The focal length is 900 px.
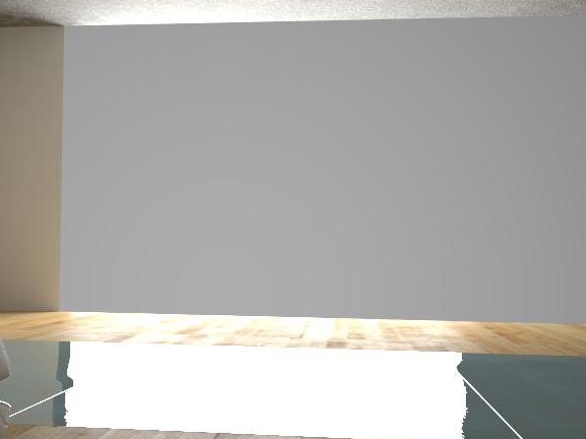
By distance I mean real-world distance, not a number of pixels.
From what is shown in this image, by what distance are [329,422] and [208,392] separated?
0.65 m

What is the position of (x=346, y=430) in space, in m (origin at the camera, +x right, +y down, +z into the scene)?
(0.15, 0.58, 2.49)

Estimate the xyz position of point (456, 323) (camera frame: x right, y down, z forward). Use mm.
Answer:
(1255, 808, 7051)

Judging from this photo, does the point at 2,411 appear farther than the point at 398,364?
No

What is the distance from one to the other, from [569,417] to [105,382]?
1.62 metres

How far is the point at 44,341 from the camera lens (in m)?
4.82

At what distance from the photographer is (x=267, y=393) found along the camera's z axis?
10.3 ft

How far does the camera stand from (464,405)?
2.98 metres

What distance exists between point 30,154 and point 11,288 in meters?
1.16

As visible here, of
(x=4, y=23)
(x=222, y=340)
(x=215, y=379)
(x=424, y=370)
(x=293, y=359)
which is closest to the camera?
(x=215, y=379)

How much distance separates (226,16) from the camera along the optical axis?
7.40m

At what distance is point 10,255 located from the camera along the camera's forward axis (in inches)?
299

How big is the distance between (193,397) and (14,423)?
2.30 feet

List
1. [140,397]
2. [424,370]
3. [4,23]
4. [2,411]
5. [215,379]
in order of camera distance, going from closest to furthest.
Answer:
[2,411] → [140,397] → [215,379] → [424,370] → [4,23]

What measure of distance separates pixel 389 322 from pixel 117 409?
14.7 feet

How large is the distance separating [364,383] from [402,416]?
28.2 inches

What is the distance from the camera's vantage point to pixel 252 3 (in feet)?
23.0

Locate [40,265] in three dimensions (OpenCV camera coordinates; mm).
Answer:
(-2165, 396, 7582)

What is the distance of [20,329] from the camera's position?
560 cm

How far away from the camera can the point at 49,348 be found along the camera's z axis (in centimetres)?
450

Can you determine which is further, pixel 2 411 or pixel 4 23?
pixel 4 23

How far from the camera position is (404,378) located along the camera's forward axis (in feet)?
11.9

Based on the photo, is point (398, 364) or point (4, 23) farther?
point (4, 23)
